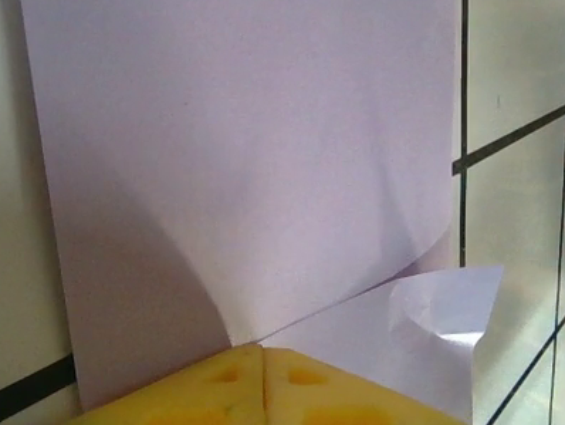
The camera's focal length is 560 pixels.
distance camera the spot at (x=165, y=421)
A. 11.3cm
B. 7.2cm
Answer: B
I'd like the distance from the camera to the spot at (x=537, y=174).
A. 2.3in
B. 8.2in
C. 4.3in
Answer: B
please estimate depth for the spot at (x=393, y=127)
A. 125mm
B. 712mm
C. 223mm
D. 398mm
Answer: A
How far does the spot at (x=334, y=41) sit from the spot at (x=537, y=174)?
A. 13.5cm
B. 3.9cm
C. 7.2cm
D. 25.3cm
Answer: A
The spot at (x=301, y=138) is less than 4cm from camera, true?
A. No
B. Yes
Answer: A
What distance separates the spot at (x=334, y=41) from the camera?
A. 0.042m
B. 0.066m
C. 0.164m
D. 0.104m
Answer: D
